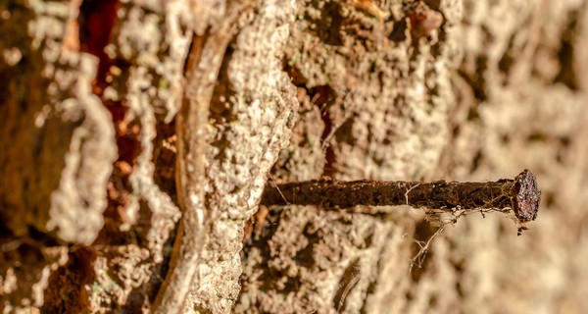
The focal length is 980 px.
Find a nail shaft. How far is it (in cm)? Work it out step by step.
Position in the image: (415, 195)
Edge pixels: (264, 193), (540, 195)
Apparent size = √((540 − 264)² + (195 − 193)²) = 276 px
True size ≈ 4.3 cm
Depth = focal length × true size / apparent size = 980 × 4.3 / 276 = 15.3 cm
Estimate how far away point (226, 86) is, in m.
0.145
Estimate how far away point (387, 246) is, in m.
0.185
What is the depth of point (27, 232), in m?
0.138
